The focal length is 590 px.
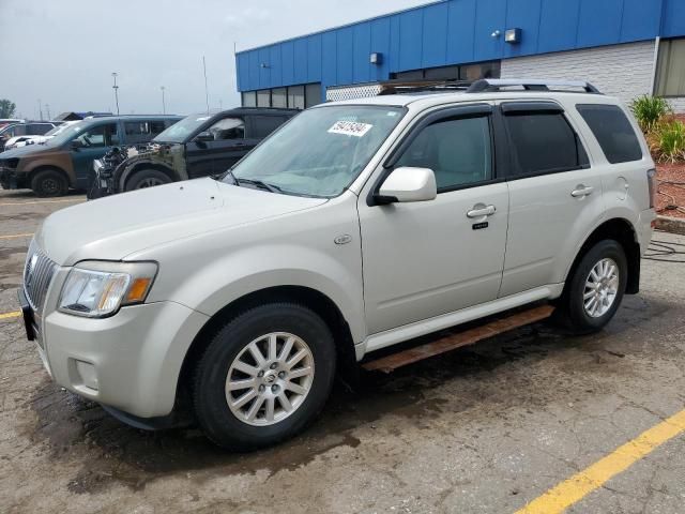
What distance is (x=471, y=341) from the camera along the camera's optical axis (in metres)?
3.76

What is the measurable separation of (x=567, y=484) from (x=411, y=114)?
2150 millimetres

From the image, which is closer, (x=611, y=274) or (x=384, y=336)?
(x=384, y=336)

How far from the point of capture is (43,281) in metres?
2.86

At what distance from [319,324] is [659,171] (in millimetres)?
10589

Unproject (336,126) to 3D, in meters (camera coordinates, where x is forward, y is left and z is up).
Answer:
(3.79, 0.04, 0.84)

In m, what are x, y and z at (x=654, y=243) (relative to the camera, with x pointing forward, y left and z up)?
(7.84, -4.15, 0.18)

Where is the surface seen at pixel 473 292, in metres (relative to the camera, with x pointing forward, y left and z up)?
(3.75, -0.83, -0.23)

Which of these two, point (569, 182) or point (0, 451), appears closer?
point (0, 451)

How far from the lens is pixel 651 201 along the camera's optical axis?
15.6ft

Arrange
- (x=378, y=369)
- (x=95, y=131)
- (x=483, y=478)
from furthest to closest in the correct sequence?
(x=95, y=131)
(x=378, y=369)
(x=483, y=478)

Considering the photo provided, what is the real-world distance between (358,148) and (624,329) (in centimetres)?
289

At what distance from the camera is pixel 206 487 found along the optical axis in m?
2.76

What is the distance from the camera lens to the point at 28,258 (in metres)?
3.29

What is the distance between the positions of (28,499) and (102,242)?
1216 millimetres

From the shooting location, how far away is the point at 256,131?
10281 mm

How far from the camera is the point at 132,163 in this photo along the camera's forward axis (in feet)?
31.3

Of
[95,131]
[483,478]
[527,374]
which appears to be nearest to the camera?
[483,478]

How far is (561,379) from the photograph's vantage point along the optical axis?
392 centimetres

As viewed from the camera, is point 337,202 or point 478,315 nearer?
point 337,202

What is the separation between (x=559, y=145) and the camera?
4195mm

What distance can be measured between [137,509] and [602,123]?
160 inches

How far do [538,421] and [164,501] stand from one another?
6.74 feet
